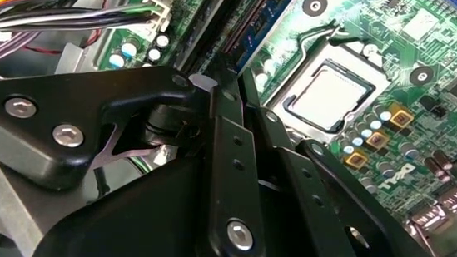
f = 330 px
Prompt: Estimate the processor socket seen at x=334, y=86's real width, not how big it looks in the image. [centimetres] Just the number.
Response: 5.5

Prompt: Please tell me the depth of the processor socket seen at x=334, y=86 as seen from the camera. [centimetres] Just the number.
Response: 17.9

